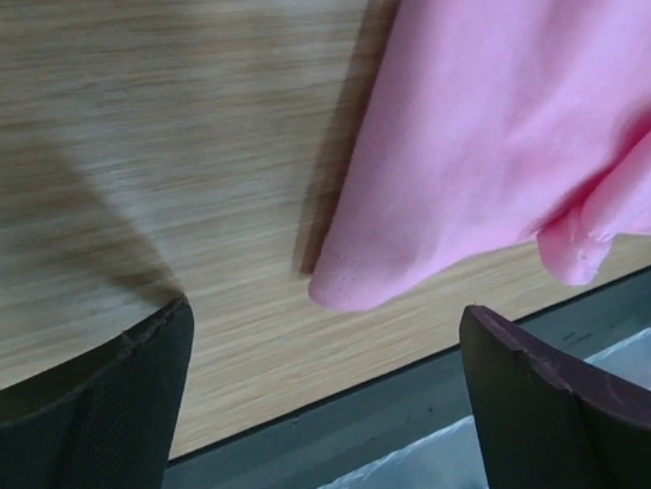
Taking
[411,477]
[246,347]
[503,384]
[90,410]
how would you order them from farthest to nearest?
1. [411,477]
2. [246,347]
3. [503,384]
4. [90,410]

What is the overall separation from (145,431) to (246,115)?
6.7 centimetres

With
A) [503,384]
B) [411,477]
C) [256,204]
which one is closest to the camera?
[503,384]

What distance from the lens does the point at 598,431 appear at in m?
0.072

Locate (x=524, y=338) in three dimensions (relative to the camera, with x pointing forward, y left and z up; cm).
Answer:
(11.2, -4.1, -1.9)

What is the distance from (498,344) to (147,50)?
0.288 feet

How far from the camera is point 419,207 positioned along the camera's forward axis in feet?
0.470

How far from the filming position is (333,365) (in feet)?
0.722

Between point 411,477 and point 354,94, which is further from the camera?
point 411,477

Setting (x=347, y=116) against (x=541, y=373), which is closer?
(x=541, y=373)

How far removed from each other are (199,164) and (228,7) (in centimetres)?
3.4

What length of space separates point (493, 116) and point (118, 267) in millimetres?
98

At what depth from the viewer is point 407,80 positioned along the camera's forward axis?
0.116m

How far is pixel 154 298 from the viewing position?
14.0 cm

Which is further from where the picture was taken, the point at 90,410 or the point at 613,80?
the point at 613,80

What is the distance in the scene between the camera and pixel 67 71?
9.0cm

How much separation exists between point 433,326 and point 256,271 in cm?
11.4

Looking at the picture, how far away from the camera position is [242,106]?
0.363 ft

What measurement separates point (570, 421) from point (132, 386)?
7.6 cm

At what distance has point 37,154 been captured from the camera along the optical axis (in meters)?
0.098

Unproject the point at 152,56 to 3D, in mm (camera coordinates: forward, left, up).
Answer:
(95, 30, 32)

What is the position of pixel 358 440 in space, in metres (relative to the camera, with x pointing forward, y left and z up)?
(0.300, -0.018, -0.107)

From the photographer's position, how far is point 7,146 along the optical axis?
0.310 feet
